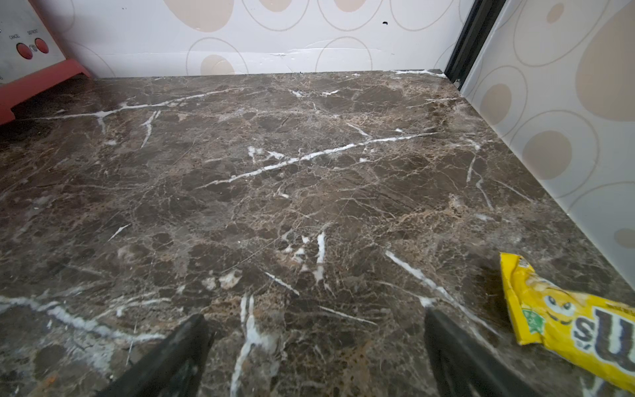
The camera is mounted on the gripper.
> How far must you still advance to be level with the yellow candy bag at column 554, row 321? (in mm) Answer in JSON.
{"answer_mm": 27}
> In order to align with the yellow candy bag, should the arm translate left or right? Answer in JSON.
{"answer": "right"}
